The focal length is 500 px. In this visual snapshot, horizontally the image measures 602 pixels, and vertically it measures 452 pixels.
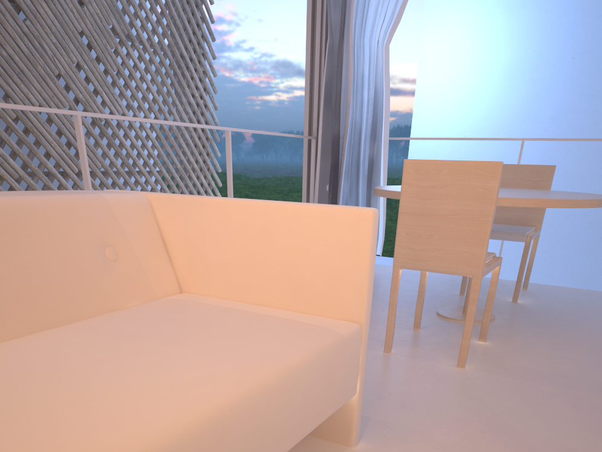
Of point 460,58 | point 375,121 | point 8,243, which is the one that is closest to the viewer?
point 8,243

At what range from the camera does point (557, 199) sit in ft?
3.93

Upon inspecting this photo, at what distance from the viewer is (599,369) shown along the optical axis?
1103 mm

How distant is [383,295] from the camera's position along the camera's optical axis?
176cm

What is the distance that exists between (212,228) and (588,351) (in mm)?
984

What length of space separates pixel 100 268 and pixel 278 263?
25 cm

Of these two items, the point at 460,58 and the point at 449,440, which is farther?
the point at 460,58

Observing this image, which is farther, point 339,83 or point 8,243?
point 339,83

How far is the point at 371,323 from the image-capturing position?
1.42 m

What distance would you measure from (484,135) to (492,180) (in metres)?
7.37

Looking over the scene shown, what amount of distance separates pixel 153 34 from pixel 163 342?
12.7 ft

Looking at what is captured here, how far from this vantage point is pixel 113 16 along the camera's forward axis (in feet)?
12.1

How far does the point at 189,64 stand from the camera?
440 centimetres

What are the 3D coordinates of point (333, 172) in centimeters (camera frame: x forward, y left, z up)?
(222, -13, 19)

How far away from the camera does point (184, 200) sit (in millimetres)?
838

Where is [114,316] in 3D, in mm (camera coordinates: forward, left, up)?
(676, 249, -113)

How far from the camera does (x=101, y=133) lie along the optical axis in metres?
3.62

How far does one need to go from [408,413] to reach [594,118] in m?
7.54

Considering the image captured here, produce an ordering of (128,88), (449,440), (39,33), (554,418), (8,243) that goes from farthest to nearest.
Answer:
(128,88) → (39,33) → (554,418) → (449,440) → (8,243)

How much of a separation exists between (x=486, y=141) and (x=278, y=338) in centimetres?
794

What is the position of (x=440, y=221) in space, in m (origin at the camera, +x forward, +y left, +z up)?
(1.10, -0.28, 0.01)

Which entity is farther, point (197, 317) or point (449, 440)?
point (449, 440)

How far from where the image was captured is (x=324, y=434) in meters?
0.75
